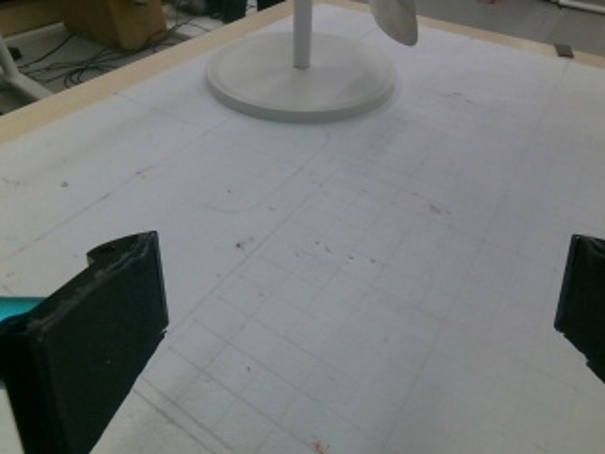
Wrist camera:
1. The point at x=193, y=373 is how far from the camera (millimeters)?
213
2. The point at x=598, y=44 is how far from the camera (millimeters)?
2354
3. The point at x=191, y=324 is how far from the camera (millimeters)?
235
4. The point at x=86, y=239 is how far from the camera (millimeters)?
282
